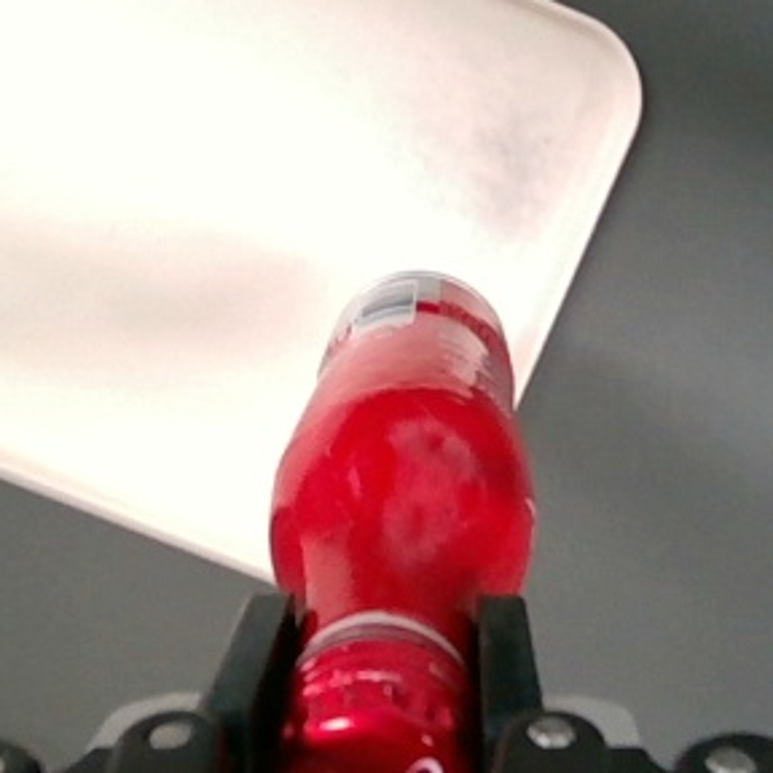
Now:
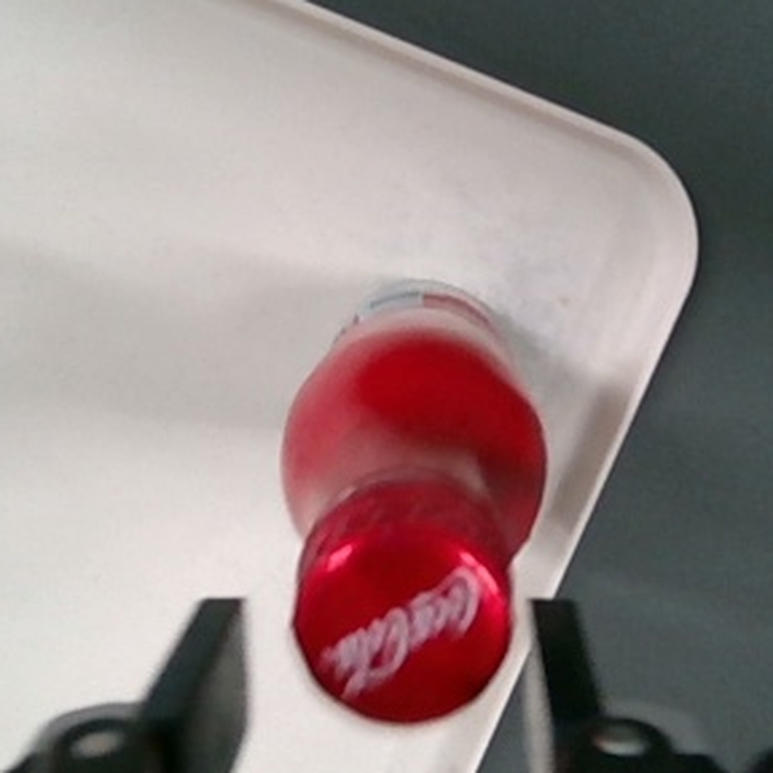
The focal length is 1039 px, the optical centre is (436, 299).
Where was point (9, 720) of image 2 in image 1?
[135, 448]
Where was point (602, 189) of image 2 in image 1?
[572, 59]
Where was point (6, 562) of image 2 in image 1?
[135, 330]
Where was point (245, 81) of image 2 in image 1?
out of view
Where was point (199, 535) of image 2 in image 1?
[275, 312]
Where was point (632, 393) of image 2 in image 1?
[592, 211]
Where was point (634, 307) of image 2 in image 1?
[595, 147]
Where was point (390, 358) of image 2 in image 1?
moved
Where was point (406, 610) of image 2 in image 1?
moved
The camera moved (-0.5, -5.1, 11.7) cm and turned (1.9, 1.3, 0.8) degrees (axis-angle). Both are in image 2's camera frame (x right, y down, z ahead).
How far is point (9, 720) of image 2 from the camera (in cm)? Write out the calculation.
Match in image 1: (135, 448)
Lens distortion: small
Without the rotation = (135, 448) rotated by (-1.9, -1.3, -0.8) degrees = (110, 489)
Disparity in y = 489 - 720 = -231 px
Pixels from centre = 489 - 299 = 190 px
Depth = (focal length * move down - pixels from centre * move ahead) / disparity = (1039 * (-5.1) - 190 * 11.7) / (-231) = (-5298.9 - 2223) / (-231) = -7521.9 / (-231) = 32.6 cm
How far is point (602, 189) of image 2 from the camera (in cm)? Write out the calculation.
Match in image 1: (572, 59)
Lens distortion: small
Without the rotation = (572, 59) rotated by (-1.9, -1.3, -0.8) degrees = (544, 94)
Disparity in y = 94 - 189 = -95 px
Pixels from centre = 94 - 299 = -205 px
Depth = (focal length * move down - pixels from centre * move ahead) / disparity = (1039 * (-5.1) - (-205) * 11.7) / (-95) = (-5298.9 - (-2398.5)) / (-95) = -2900.4 / (-95) = 30.5 cm
